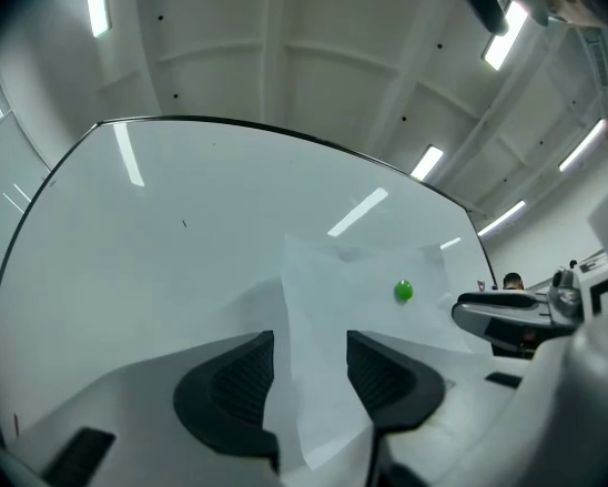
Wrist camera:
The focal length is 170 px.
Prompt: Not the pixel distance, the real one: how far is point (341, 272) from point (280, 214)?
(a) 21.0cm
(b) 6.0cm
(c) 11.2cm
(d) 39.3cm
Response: (c)

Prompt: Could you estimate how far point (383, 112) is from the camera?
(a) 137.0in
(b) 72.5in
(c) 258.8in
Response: (b)

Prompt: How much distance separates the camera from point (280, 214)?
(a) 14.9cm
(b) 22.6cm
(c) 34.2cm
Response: (b)

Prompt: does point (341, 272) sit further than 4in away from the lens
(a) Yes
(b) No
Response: (a)

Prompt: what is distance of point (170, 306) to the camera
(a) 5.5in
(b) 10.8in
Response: (a)

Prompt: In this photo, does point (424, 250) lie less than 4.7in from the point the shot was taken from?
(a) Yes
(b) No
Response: (b)

